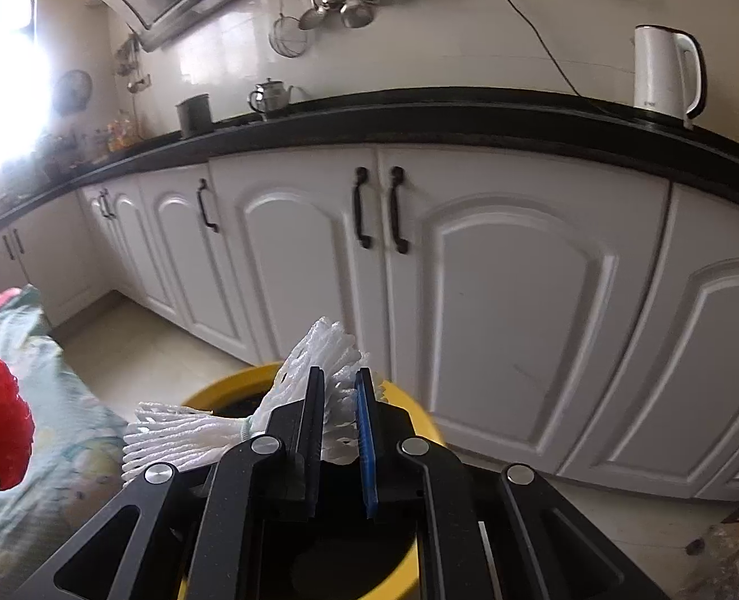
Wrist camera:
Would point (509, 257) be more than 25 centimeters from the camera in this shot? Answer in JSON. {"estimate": true}
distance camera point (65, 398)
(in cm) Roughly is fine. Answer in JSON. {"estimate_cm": 24}
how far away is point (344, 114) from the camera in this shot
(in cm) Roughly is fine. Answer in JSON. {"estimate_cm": 42}
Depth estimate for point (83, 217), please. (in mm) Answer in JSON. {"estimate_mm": 1231}
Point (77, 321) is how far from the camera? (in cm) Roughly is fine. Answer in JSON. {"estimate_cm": 131}
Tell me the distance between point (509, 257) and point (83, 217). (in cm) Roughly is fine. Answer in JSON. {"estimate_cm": 182}
